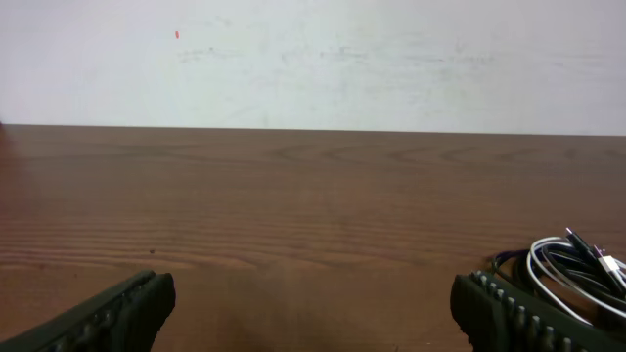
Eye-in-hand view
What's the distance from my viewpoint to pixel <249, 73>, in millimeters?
558 mm
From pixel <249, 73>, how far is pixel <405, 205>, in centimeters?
34.9 cm
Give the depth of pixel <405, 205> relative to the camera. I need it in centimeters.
41.6 cm
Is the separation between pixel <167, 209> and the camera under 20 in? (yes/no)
Yes
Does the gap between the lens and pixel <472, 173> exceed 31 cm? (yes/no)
Yes
